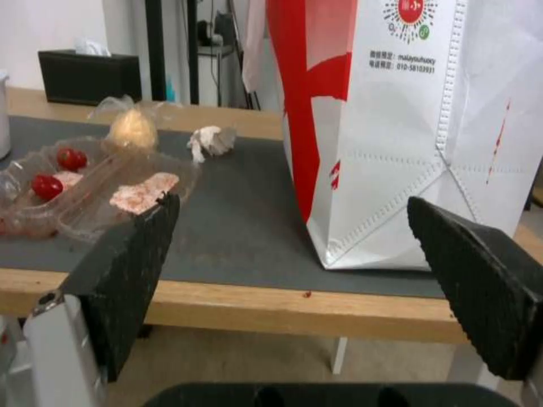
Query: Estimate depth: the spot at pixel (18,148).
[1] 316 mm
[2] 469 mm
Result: 2
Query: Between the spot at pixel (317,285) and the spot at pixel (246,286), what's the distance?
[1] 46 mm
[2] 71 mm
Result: 2
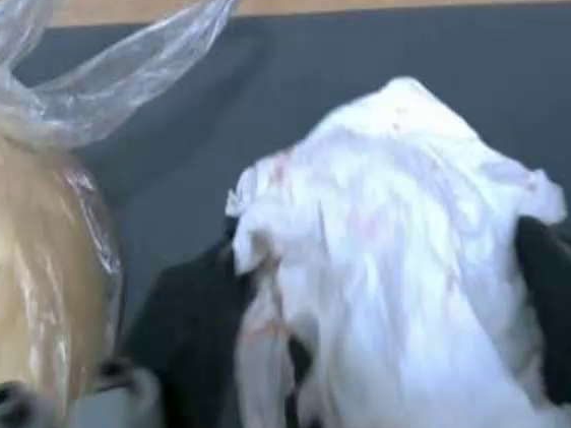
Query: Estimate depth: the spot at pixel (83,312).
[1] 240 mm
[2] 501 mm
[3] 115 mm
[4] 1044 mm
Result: 3
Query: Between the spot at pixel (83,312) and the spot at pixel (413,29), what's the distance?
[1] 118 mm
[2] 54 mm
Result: 1
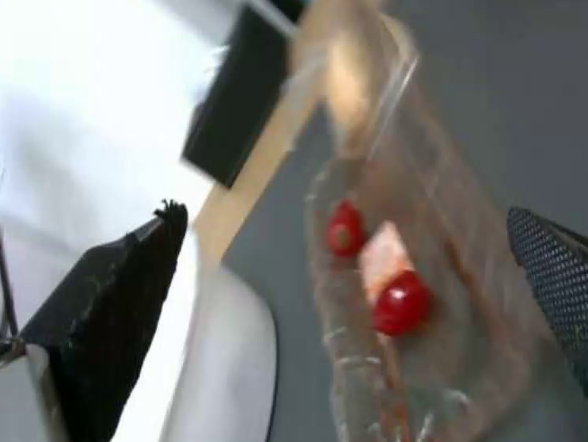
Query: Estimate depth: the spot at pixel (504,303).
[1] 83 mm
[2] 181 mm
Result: 2
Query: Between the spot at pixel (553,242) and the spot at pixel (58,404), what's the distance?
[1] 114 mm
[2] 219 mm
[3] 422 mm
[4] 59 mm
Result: 1
